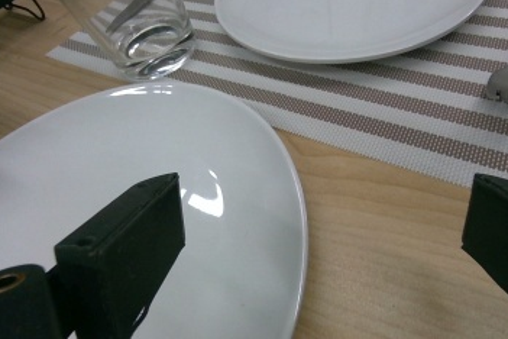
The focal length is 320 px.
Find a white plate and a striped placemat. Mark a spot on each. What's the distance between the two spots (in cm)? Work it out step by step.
White plate: at (304, 26), depth ≈ 23.1 cm
Striped placemat: at (397, 109), depth ≈ 17.9 cm
Gap in the image plane ≈ 8.7 cm
Depth gap = 23.1 − 17.9 = 5.2 cm
Distance = √(gap in the image plane² + depth gap²) = √(8.7² + 5.2²) = 10.1 cm
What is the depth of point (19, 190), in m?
0.173
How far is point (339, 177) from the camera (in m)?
0.161
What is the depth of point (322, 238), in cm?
14.4
